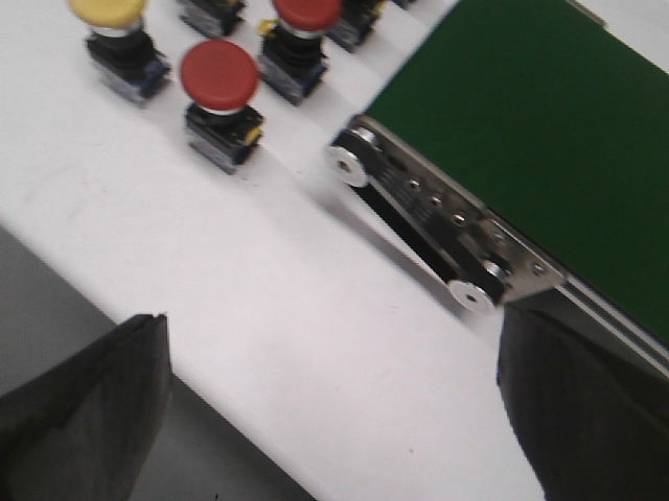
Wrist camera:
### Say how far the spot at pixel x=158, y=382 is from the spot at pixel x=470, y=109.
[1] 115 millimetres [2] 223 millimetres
2

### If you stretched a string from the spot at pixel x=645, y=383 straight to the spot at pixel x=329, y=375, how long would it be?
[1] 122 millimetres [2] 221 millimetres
2

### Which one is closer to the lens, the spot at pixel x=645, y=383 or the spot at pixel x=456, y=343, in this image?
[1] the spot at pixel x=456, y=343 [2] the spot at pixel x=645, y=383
2

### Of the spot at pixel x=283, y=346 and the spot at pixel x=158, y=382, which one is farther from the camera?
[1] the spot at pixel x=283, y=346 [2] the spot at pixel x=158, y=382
1

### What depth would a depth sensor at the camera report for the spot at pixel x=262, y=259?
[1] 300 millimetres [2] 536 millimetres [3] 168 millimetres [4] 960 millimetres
1

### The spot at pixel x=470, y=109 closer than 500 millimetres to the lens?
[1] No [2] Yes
2

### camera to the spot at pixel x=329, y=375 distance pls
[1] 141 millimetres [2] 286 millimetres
2

